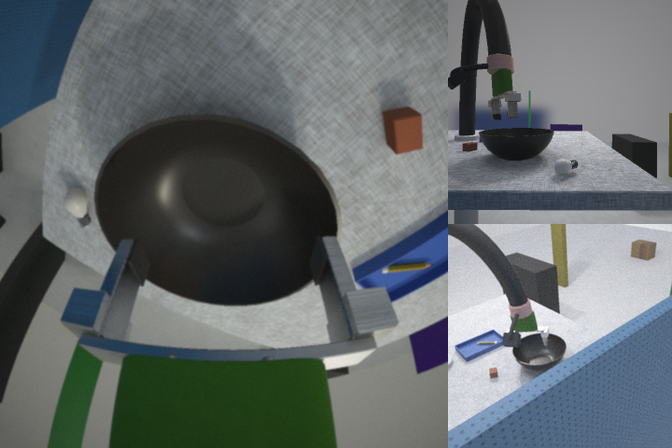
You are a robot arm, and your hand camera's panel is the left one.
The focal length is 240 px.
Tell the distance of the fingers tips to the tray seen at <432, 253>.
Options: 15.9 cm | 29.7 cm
29.7 cm
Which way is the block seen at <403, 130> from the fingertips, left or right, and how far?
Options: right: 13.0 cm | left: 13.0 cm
right: 13.0 cm
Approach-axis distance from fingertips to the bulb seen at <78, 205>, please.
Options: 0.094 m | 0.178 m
0.094 m
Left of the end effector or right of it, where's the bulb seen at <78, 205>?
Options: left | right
left
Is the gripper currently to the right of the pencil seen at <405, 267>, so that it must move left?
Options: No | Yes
No
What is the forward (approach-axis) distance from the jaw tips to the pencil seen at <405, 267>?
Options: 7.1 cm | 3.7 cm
7.1 cm
